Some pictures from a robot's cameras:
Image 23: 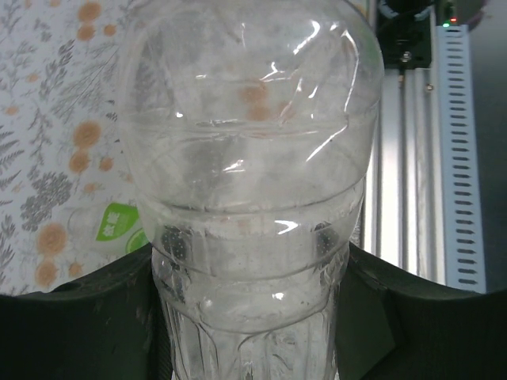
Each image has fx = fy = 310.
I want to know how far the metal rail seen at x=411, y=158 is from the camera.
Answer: Approximately 37.6 centimetres.
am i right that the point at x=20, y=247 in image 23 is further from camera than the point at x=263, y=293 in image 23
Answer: Yes.
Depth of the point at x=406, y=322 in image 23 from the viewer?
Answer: Around 5.8 centimetres.
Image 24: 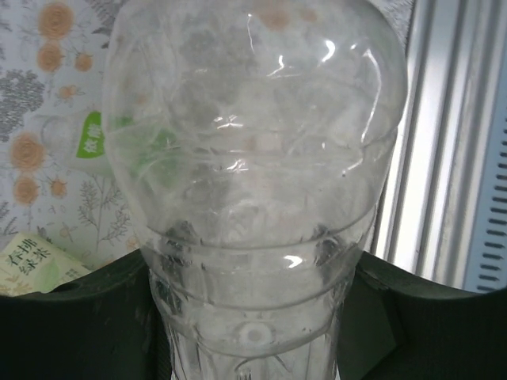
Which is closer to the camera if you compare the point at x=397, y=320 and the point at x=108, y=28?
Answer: The point at x=397, y=320, by the look of it.
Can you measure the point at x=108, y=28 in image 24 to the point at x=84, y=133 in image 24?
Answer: I get 13.8 centimetres.
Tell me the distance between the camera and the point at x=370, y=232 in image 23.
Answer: Its depth is about 35.8 centimetres.
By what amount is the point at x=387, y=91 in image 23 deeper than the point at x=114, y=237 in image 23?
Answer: The gap is 7.7 centimetres.
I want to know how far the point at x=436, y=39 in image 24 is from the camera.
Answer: The depth is 30.6 centimetres.
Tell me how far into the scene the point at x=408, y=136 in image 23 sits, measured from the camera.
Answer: 38.5 centimetres or so.
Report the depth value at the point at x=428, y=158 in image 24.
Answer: Estimated at 30.6 centimetres.
